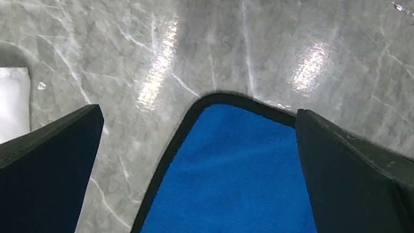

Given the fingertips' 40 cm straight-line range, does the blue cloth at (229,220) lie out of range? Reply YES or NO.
NO
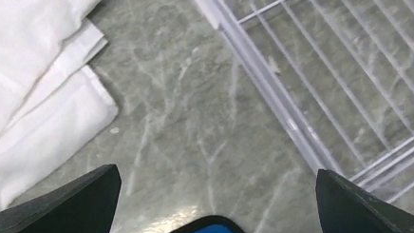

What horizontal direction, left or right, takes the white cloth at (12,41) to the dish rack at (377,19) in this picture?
right
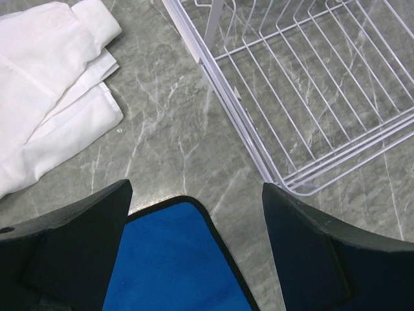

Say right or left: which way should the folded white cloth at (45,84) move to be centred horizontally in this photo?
right
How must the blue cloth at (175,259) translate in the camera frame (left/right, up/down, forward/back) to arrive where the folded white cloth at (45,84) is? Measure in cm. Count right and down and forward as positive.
[-18.1, -22.7, 2.6]
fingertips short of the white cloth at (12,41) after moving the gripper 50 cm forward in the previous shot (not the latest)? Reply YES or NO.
NO
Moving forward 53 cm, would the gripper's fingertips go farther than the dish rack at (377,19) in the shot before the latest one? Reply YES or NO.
YES
